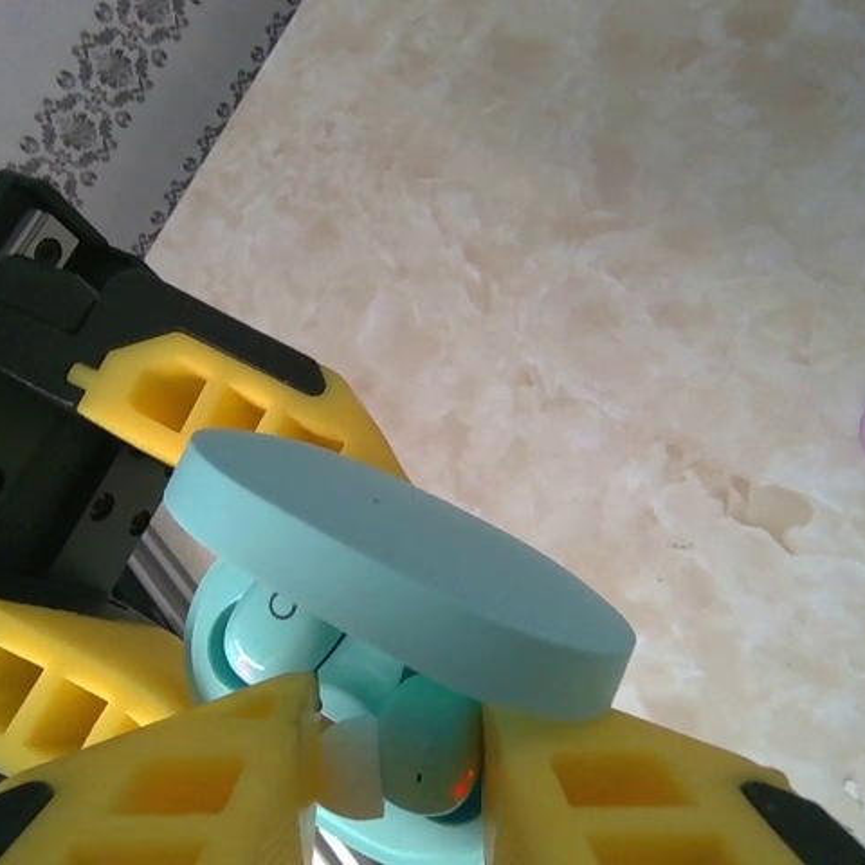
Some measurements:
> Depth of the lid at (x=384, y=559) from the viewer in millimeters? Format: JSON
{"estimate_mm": 74}
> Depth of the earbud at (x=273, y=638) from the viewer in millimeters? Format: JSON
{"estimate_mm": 100}
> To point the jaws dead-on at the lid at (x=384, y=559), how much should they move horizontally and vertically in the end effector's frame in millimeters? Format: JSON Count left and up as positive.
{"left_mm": 2, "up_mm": 29}
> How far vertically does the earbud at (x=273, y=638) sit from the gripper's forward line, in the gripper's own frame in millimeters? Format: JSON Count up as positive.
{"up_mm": 3}
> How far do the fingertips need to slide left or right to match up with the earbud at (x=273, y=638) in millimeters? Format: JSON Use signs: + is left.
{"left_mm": 18}
